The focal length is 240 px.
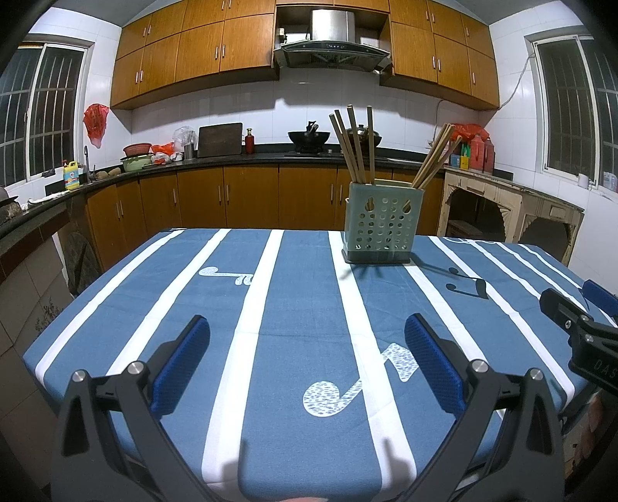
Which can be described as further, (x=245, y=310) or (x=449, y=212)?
(x=449, y=212)

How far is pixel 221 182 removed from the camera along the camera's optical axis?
1.508 meters

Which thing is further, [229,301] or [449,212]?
[449,212]

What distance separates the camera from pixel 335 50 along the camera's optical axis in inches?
48.59

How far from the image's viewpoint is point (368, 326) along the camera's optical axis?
0.271 meters

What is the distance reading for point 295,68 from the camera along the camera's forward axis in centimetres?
163.7

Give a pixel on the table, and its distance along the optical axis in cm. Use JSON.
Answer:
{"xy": [270, 317], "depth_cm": 28.5}

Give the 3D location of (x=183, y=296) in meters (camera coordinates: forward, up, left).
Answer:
(0.308, -0.065, 0.183)

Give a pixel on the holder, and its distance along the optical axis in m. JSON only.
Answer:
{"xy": [379, 224], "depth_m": 0.398}

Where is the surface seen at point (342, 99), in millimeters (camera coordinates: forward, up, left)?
(1754, 1341, -301)

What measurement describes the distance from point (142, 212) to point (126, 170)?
0.601 m

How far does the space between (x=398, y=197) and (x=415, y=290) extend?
0.155 meters

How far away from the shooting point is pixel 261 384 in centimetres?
19.4

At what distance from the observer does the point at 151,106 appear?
66.99 inches

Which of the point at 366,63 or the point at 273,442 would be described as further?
the point at 366,63

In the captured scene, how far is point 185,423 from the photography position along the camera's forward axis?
142 mm

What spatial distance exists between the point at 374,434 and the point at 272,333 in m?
0.158

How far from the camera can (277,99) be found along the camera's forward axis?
176.0 cm

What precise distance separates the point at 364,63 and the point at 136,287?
6.869 feet
